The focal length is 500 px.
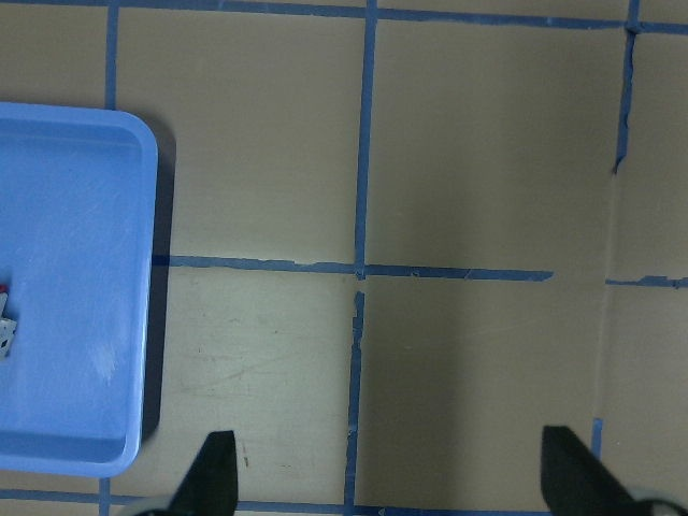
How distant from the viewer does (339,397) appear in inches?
19.08

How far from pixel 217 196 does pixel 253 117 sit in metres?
0.081

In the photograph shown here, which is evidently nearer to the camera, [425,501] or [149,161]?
[149,161]

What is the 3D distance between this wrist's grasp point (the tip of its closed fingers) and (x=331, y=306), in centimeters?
32.0

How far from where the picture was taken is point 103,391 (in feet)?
1.572

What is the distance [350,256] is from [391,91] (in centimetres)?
15.9

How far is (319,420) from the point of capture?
48.6cm

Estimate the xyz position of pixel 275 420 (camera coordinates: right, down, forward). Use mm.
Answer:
(-69, 157, 486)

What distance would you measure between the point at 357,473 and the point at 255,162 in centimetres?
31.7

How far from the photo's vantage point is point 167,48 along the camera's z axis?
0.461 metres

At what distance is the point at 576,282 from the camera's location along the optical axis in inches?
18.85

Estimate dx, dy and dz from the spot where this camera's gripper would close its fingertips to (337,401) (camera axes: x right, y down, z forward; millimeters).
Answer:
(-22, 80, 325)

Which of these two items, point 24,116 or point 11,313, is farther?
point 11,313

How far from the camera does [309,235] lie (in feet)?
1.555

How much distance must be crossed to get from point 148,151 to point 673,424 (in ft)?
1.842

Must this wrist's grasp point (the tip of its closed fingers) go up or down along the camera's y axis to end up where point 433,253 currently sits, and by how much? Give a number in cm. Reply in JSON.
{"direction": "up", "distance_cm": 6.4}

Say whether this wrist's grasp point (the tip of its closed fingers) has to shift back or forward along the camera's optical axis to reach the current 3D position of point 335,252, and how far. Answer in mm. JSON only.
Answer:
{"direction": "forward", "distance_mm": 315}

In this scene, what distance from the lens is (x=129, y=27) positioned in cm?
46.0

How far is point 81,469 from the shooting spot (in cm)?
45.5

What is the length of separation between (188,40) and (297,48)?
10.1 centimetres

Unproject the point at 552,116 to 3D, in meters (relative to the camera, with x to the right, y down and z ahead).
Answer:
(0.193, -0.135, 0.468)

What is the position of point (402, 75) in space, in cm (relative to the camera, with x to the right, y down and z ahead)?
(5.2, -17.2, 46.5)

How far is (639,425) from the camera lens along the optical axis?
0.489m

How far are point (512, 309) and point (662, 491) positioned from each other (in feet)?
0.793
